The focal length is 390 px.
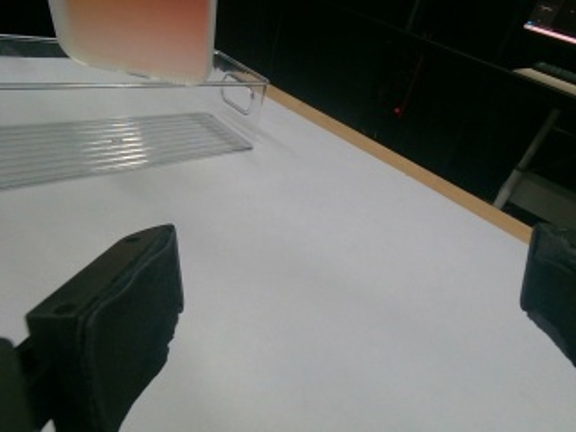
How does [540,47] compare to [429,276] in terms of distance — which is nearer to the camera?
[429,276]

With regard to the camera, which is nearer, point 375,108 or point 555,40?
point 555,40

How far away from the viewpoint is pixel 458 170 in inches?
67.91

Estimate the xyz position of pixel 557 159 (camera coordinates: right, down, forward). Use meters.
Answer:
(1.097, -0.232, 1.506)

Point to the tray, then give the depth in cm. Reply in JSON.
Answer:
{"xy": [90, 143], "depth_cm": 34.7}

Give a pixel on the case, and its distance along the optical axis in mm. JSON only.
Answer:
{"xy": [139, 31], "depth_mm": 192}

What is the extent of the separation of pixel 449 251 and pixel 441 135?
62.04 inches

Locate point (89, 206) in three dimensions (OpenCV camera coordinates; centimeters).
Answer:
(-13.9, -0.7, 28.5)

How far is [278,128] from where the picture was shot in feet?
1.59

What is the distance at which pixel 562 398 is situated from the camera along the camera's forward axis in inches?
9.13

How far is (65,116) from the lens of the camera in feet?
1.10

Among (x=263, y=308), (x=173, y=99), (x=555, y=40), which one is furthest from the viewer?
(x=555, y=40)

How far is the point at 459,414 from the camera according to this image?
20.9 cm

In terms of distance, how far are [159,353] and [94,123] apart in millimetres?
343

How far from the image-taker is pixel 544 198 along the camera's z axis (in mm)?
1504

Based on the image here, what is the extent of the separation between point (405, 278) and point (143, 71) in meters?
0.23

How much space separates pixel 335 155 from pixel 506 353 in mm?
277

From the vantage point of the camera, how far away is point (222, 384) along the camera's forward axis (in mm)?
196

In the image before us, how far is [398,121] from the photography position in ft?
6.45
